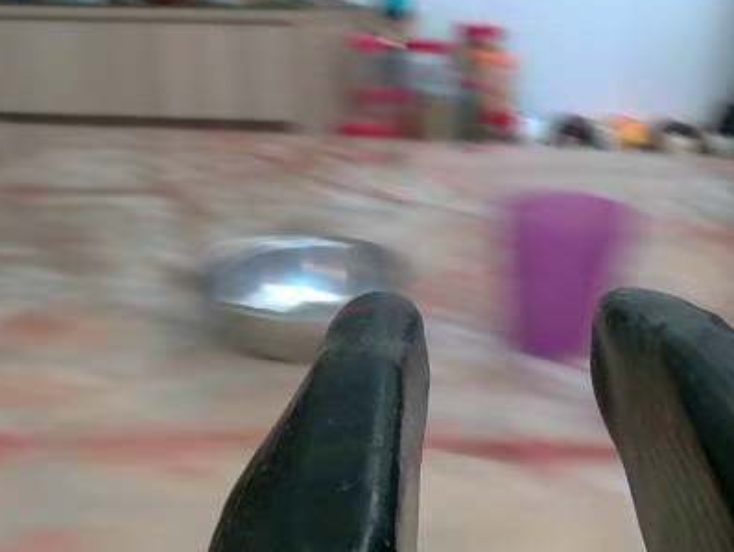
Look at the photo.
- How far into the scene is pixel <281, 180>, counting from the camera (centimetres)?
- 84.4 centimetres.
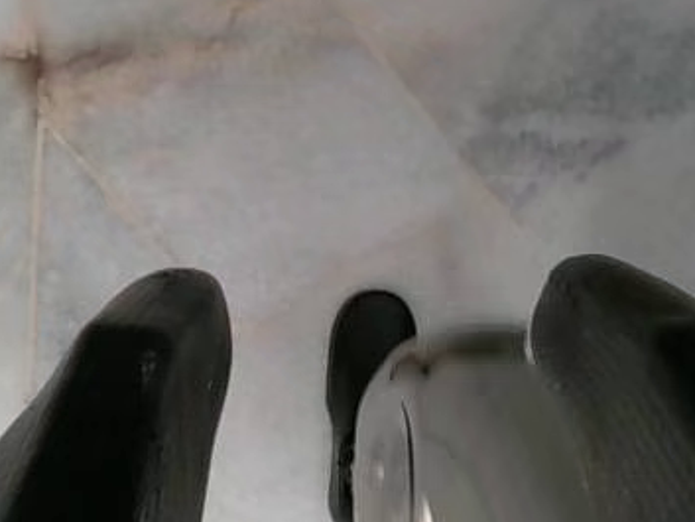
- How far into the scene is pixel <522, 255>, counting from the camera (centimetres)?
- 66.4 centimetres.
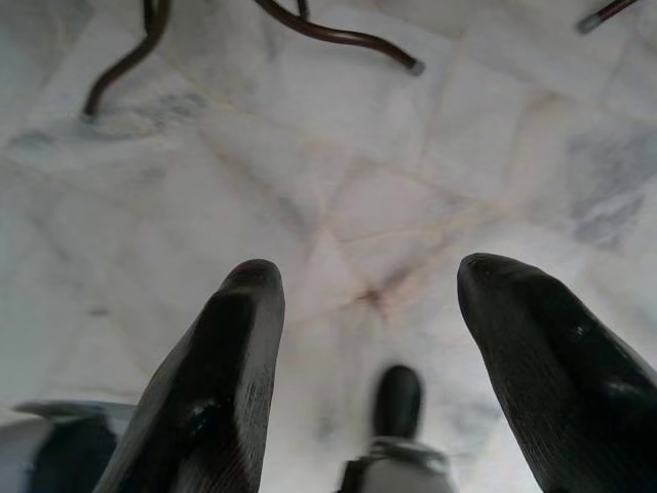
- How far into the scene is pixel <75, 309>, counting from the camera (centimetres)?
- 77.2 centimetres.
